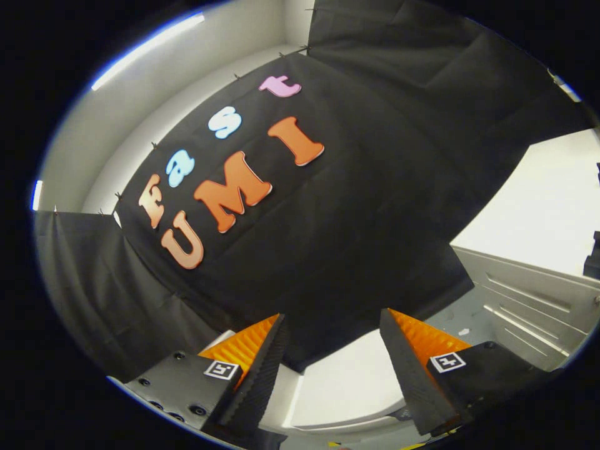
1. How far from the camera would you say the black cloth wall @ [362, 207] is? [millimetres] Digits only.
977
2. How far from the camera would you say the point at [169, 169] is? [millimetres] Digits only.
1227
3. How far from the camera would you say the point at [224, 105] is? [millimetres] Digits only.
1139
